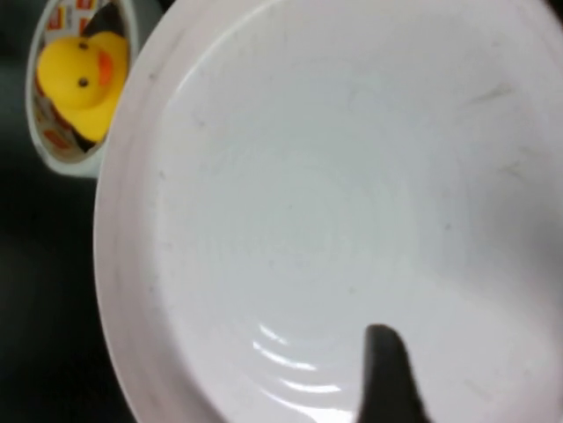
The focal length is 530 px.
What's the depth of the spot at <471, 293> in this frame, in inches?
6
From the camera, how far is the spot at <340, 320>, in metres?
0.18
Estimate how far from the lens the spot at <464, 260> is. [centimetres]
16
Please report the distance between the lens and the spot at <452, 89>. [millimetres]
160
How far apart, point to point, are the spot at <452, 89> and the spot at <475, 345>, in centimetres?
7
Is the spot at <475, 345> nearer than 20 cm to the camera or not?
yes
